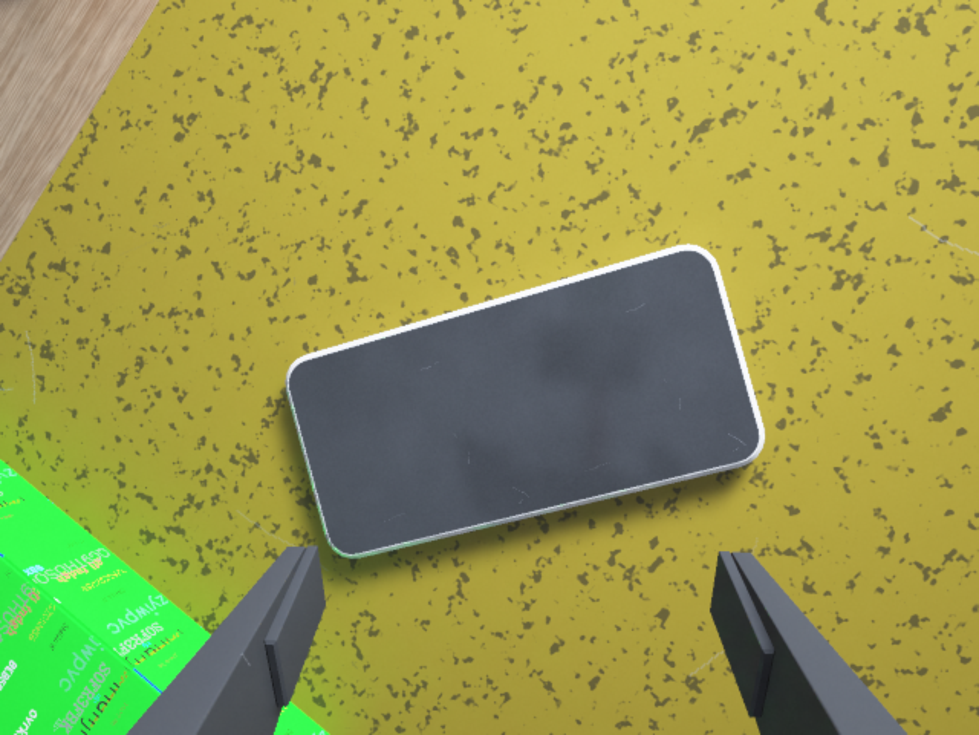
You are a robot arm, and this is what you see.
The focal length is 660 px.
Q1. Find the gripper-frame vertical offset from the pointing axis to the surface at [652, 582]. Use metres.
A1. down by 0.059 meters

Q2. Verify: TCP axis passes within 0.03 meters of the surface at [719, 487].
A2. no

Q3. how far ahead of the gripper tips is the surface at [609, 279] along its axis
Use metres.
A3. 0.098 meters

Q4. In the direction the gripper is pointing, how far off is the phone at [526, 405] in metres?
A4. 0.086 meters

